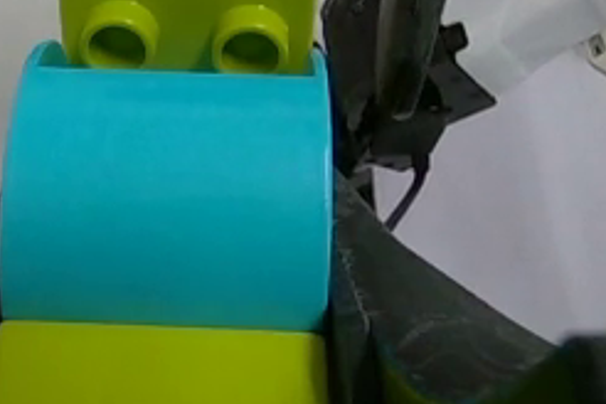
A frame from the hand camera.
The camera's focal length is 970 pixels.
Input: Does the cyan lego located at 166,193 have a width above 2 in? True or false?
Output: false
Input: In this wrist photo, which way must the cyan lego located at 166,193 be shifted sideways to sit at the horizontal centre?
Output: right
